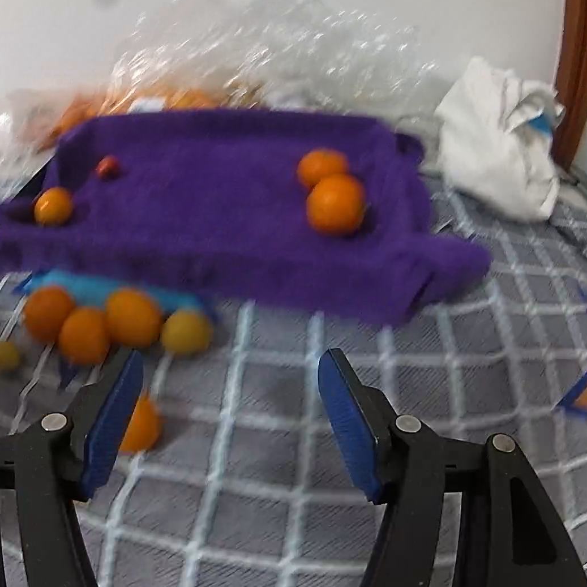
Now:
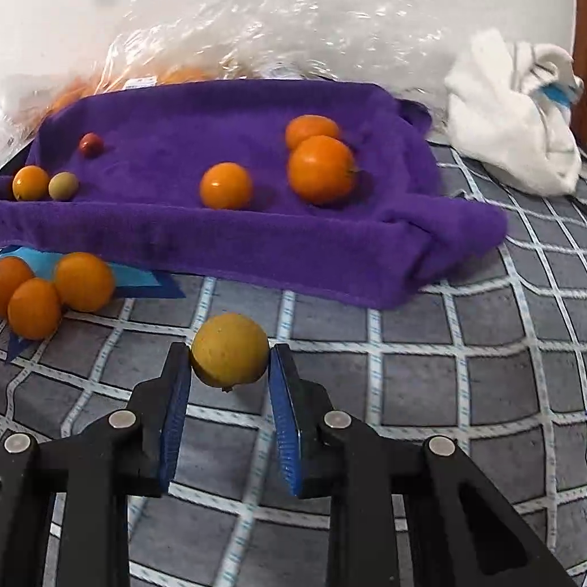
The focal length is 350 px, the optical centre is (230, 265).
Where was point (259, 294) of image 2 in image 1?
[290, 316]
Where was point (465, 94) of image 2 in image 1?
[456, 127]
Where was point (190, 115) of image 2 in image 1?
[201, 141]
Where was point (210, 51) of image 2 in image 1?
[216, 74]
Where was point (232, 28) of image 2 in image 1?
[237, 52]
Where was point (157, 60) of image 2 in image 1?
[163, 80]
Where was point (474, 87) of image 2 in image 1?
[464, 121]
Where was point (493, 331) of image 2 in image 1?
[479, 343]
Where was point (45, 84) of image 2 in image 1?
[51, 100]
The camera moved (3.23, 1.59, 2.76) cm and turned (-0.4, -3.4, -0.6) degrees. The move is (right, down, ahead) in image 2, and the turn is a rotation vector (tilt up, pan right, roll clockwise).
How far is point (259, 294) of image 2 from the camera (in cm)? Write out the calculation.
Match in image 1: (290, 316)
Lens distortion: small
Corrected for the turn = (290, 316) rotated by (0.4, 3.4, 0.6) degrees = (311, 315)
Shift in x = 311 - 259 = 52 px
Pixels from centre = 311 - 230 = 81 px
Depth = (focal length · move right - pixels from centre · move ahead) / shift = (350 · 3.23 - 81 · 2.76) / 52 = (1130.5 - 223.56) / 52 = 906.94 / 52 = 17.4 cm
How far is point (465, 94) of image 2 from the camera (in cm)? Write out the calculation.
Match in image 1: (456, 127)
Lens distortion: too large to triangulate
Depth ≈ 22.3 cm
